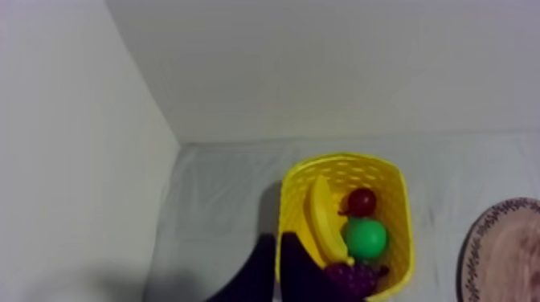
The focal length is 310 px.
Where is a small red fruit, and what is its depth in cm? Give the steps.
Location: (362, 201)
Edge pixels: (346, 199), (375, 205)
Size in pixels = sqrt((375 - 346)^2 + (205 - 199)^2) = 30 px
Real size ≈ 5.0 cm
Distance = focal length * real size / size in pixels = 310 * 5.0 / 30 = 51.7 cm
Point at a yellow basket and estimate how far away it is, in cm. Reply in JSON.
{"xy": [345, 161], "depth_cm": 49.0}
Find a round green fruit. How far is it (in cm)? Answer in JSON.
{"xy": [366, 238], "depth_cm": 44.0}
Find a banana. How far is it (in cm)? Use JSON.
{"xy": [321, 222], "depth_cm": 47.9}
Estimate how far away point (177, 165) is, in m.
0.65
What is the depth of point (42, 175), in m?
0.29
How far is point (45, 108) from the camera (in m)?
0.30
